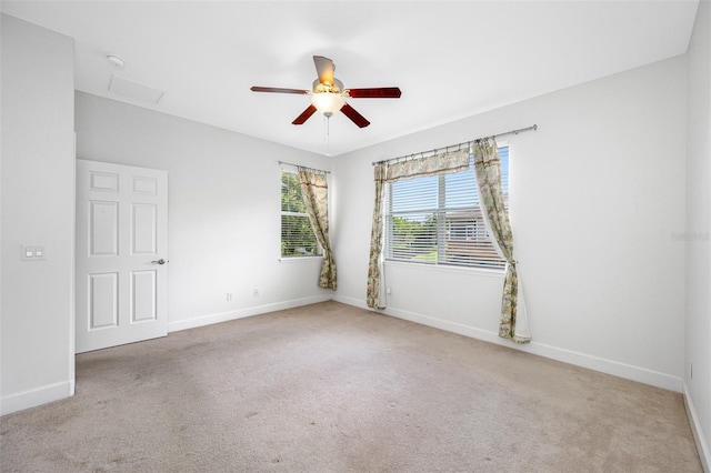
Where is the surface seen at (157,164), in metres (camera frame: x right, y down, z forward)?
(-2.49, -0.90, 3.77)

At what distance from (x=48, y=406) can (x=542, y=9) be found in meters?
4.52

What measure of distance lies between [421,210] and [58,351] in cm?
413

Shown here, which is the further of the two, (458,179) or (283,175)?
(283,175)

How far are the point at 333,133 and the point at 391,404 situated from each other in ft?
11.9

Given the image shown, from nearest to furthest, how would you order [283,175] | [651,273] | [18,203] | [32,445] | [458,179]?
1. [32,445]
2. [18,203]
3. [651,273]
4. [458,179]
5. [283,175]

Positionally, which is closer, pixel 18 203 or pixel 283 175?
pixel 18 203

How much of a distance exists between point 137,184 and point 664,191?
17.4 ft

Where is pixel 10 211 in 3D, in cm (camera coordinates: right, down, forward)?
(-246, -18, 214)

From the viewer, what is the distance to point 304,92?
2.49 meters

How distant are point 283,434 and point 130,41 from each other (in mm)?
3206

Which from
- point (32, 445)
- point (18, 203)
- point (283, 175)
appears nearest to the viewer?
point (32, 445)

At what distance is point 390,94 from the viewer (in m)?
2.43

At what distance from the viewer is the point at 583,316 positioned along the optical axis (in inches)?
117

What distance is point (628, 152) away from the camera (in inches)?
107

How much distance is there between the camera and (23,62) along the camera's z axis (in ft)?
7.22

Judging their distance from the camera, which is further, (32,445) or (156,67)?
(156,67)

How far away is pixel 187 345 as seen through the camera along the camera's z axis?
3.42 meters

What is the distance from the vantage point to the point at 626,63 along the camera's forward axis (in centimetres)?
265

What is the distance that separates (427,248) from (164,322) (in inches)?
142

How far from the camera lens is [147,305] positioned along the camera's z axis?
3.60 metres

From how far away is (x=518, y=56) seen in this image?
8.47ft

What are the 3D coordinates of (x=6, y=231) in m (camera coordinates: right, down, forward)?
(-2.47, -0.04, 2.12)
